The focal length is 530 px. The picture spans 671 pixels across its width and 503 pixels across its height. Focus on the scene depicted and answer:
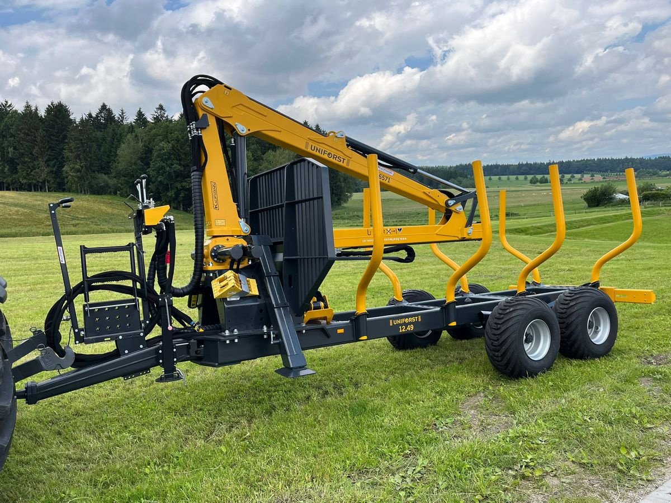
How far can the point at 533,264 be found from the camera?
604cm

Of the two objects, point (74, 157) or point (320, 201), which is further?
point (74, 157)

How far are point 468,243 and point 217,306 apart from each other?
22177 millimetres

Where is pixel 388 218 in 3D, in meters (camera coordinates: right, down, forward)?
(3.03, -1.87, 30.55)

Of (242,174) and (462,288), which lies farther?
(462,288)

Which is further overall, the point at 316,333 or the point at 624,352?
the point at 624,352

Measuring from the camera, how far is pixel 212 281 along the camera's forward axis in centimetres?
465

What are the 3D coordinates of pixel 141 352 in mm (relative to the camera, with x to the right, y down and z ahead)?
(-1559, 810, 4281)

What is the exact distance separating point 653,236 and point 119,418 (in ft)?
103

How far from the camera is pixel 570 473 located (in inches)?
137

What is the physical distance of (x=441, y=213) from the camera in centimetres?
719

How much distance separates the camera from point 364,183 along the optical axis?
24.5 feet

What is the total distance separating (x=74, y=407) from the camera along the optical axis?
16.9 ft

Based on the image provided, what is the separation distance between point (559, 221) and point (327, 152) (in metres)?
2.68

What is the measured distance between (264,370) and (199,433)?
1.84 metres

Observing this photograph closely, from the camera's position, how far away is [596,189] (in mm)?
56594

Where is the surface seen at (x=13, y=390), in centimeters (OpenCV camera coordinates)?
(-201, 87, 332)

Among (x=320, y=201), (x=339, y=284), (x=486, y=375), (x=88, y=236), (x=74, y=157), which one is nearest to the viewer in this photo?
(x=320, y=201)

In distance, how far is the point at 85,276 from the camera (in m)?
4.09

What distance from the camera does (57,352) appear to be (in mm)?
4113

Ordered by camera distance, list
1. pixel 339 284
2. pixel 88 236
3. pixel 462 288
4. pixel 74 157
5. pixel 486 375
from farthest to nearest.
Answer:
pixel 74 157, pixel 88 236, pixel 339 284, pixel 462 288, pixel 486 375

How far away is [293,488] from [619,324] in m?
6.26

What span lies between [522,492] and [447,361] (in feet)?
9.95
